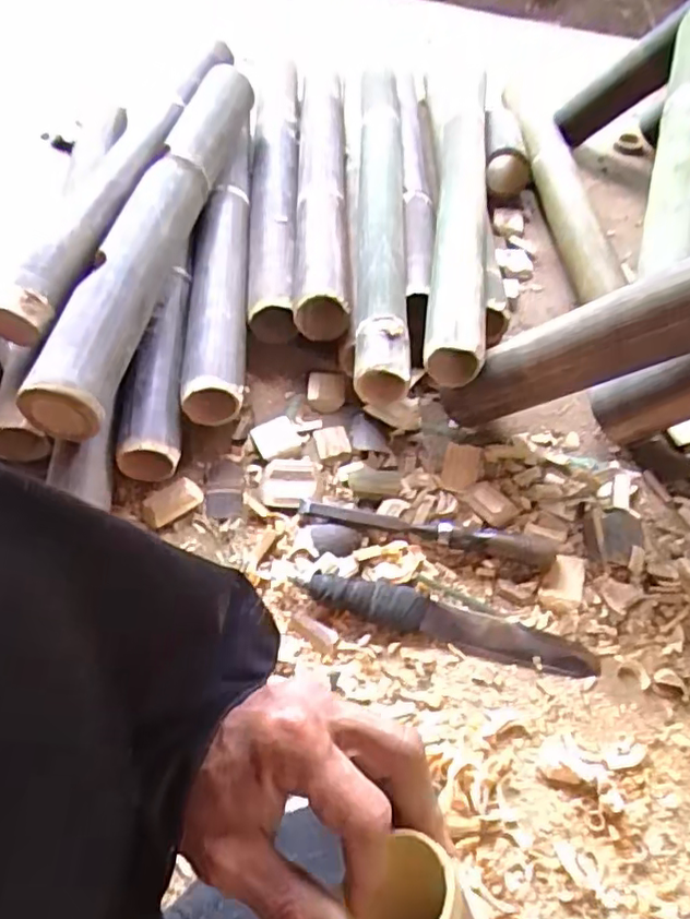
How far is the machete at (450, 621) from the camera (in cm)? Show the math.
Edge pixels: (306, 581), (599, 667)
Real size ≈ 27.1 cm
Apparent size = sqrt((599 - 306)^2 + (667 - 581)^2) = 305 px
Focal length ≈ 660 px
Depth = focal length * real size / apparent size = 660 * 27.1 / 305 = 58.6 cm
